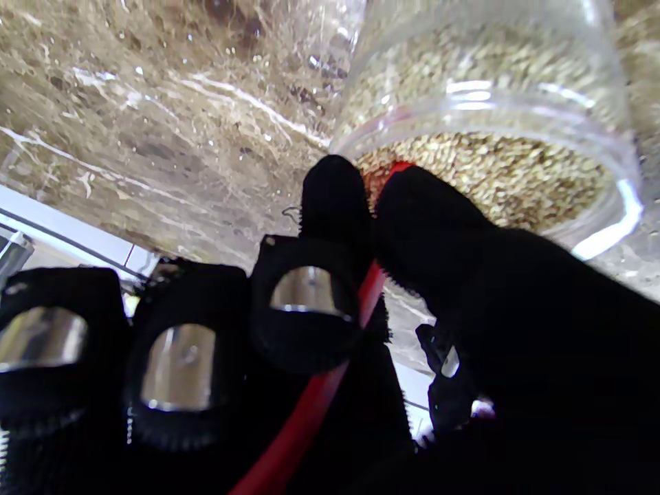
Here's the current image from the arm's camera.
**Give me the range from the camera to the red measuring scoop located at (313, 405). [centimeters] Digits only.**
7.5

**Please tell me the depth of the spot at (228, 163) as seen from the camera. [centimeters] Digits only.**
27.1

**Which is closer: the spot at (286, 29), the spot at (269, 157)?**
spot at (286, 29)

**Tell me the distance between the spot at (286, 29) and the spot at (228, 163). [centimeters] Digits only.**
12.3

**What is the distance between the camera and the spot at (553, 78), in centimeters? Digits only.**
9.2

